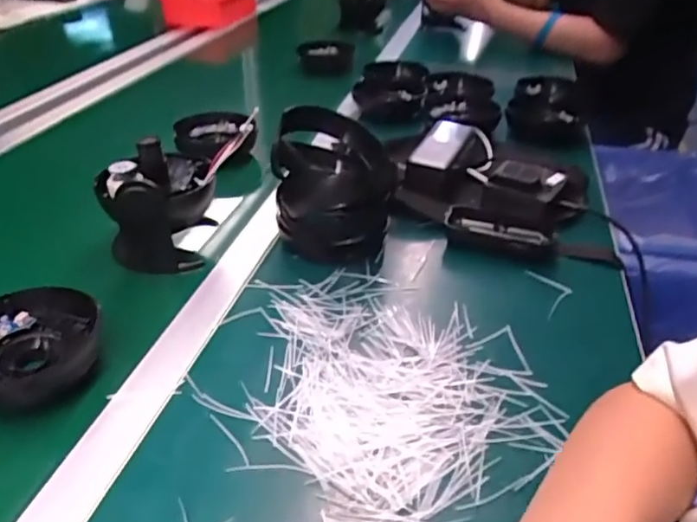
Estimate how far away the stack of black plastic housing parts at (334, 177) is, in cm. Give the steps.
Endpoints: (332, 110), (332, 263)
Real size ≈ 15.7 cm
Apparent size = 263 - 110 = 153 px
Focal length ≈ 590 px
Distance from the camera = focal length * real size / apparent size = 590 * 15.7 / 153 = 60.5 cm
